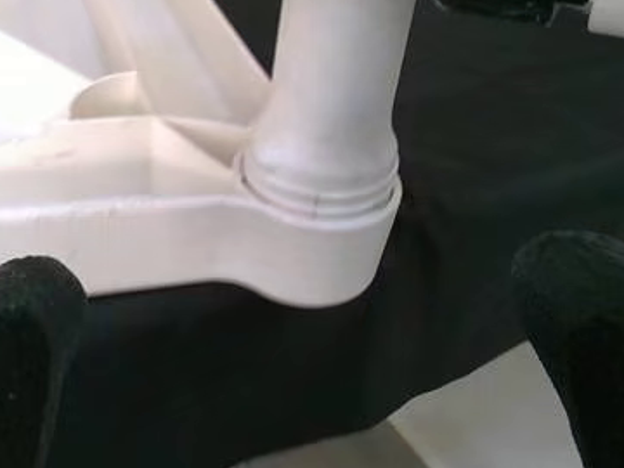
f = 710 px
- Give me the range from the camera to pixel (304, 52). Use m.
- About 0.222 m
- pixel (356, 26) or pixel (201, 314) nearer to camera
- Pixel (356, 26)
- Distance of pixel (493, 219) from the lens in m?
- About 0.313 m
